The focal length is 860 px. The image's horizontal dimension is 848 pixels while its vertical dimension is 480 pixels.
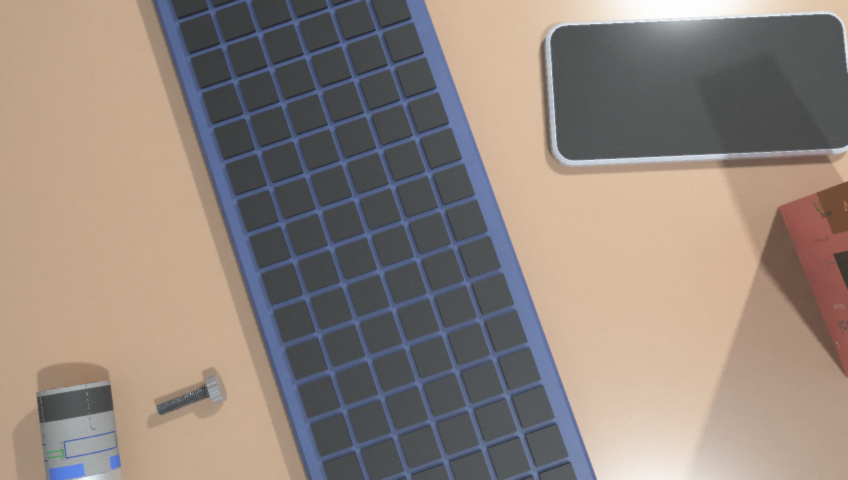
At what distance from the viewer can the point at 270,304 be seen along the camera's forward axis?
41.9 cm

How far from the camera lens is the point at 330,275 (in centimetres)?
41.8

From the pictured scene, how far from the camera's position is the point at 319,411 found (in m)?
0.41

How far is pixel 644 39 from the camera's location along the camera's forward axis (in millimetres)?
439

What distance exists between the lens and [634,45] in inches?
17.29

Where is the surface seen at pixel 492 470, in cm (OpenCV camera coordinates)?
(3.3, 11.0, 41.0)

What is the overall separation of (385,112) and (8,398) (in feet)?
0.77

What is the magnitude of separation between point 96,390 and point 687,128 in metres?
0.31

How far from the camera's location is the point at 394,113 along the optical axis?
1.399ft

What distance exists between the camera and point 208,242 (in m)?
0.44

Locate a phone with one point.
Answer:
(697, 89)

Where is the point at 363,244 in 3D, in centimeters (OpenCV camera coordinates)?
(-2.9, 0.2, 41.9)

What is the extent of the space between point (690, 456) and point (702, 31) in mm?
214

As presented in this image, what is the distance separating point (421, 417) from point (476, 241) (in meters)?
0.09

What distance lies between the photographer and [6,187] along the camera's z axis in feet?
1.44
